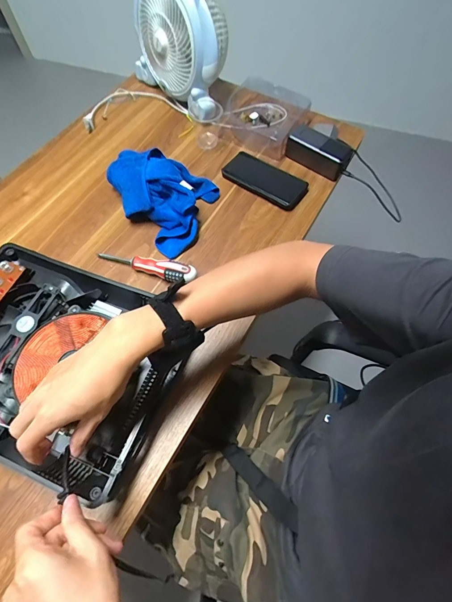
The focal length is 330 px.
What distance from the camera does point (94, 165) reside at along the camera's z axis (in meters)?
0.715

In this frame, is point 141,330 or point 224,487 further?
point 224,487

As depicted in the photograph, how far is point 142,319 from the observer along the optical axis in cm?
34.6

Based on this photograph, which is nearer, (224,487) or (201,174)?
(224,487)

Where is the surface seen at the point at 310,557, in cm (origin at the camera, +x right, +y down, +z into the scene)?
(10.2, 31.1, 39.7)

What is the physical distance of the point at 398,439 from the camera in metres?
0.298

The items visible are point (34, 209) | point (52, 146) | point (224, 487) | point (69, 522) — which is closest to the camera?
point (69, 522)

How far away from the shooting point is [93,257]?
23.38 inches

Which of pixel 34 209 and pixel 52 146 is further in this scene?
pixel 52 146

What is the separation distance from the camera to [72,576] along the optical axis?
26.0cm

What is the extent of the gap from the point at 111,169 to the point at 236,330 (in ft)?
1.274

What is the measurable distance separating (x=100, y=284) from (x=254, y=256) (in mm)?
260

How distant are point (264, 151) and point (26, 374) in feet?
2.071

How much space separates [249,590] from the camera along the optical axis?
1.591 feet

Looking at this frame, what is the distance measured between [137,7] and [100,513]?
972 mm

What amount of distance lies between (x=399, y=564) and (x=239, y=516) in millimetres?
352

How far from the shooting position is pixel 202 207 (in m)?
0.648

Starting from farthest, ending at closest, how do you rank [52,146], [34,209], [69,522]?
[52,146]
[34,209]
[69,522]

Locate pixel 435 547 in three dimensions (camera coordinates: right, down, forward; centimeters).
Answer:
(14.9, 17.5, 23.3)

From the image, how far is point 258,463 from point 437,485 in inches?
14.82

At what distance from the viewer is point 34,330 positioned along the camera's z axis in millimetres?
481

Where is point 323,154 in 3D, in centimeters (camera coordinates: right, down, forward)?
(19.8, -29.8, 66.3)

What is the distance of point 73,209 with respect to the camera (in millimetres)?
649
